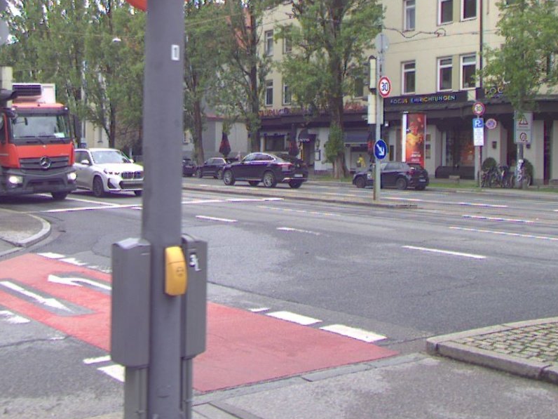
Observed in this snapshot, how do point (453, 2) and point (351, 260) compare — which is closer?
point (351, 260)

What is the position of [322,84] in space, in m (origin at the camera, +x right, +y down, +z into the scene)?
(2.66, -7.66, 44.73)

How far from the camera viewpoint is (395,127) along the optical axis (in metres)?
51.5

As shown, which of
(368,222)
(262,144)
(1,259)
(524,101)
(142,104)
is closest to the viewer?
(142,104)

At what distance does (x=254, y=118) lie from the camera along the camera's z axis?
52933 mm

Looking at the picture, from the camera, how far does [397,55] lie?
1991 inches

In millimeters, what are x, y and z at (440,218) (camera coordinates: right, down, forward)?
(3396, 153, 15944)

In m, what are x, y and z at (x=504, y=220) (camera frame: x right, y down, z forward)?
(4.61, 0.18, 15.72)

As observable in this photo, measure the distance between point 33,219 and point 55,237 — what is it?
2.49 meters

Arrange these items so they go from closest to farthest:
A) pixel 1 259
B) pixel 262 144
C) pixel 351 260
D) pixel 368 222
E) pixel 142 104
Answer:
pixel 142 104, pixel 1 259, pixel 351 260, pixel 368 222, pixel 262 144

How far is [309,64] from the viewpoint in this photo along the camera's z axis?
4588cm

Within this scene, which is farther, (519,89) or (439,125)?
(439,125)

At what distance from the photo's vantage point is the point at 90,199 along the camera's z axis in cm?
1962

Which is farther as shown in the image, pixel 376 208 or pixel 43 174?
pixel 43 174

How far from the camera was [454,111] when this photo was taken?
4675 centimetres

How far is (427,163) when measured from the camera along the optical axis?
49149 mm

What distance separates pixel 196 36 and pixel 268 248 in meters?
42.4

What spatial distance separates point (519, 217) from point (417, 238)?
4861mm

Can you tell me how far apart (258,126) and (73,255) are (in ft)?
175

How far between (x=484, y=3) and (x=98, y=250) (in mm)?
39053

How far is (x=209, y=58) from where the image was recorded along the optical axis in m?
60.4

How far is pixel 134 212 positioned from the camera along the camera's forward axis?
2.73 m

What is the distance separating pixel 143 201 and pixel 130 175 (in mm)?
112
